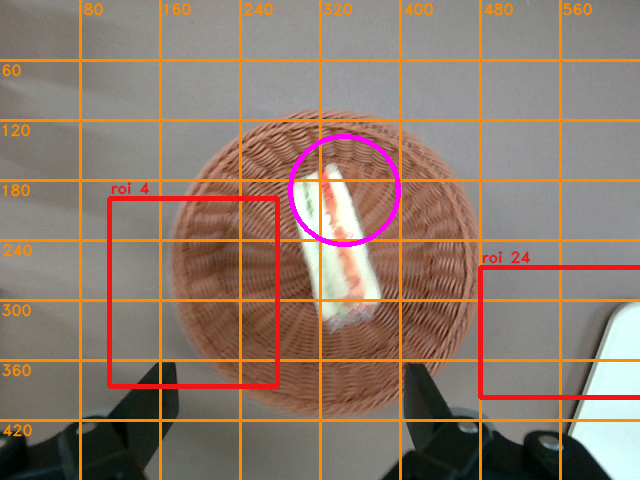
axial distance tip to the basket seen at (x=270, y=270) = 24.4 cm.
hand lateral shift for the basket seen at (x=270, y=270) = Left 4.1 cm.
